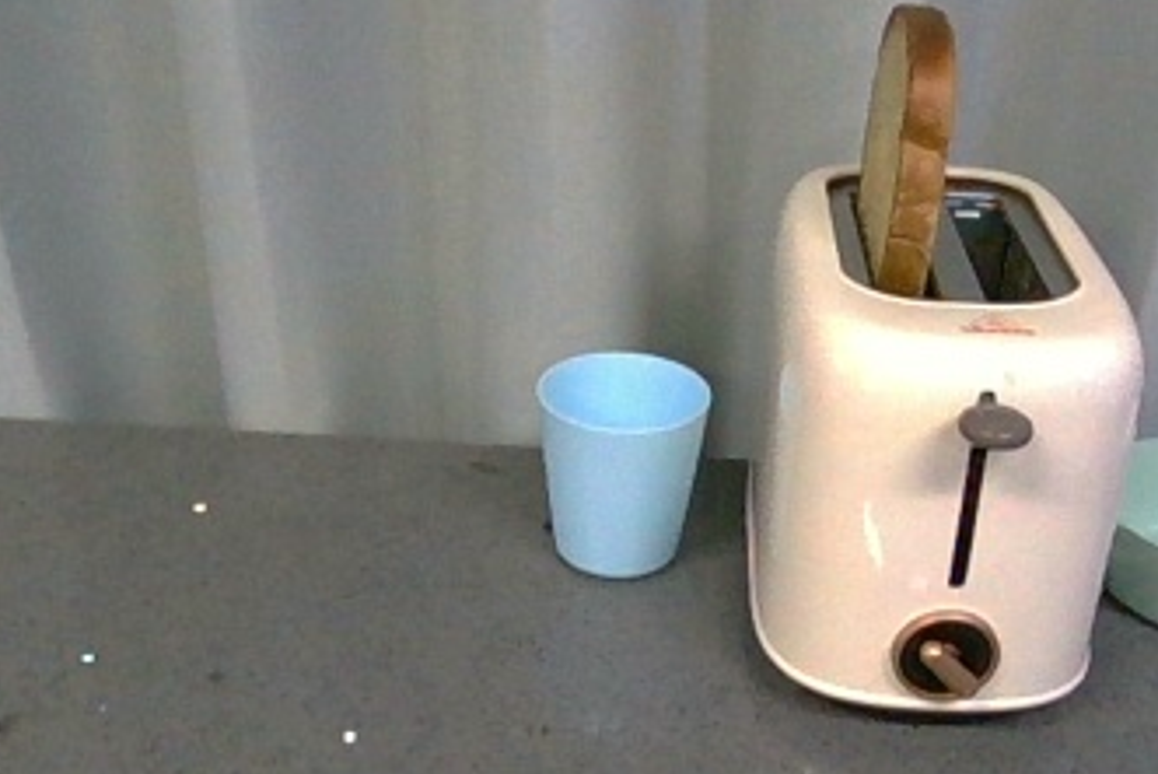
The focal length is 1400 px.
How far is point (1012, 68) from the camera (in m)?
0.66
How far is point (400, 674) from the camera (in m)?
0.57
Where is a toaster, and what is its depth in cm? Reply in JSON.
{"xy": [949, 425], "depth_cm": 48.0}
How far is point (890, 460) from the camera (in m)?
0.49
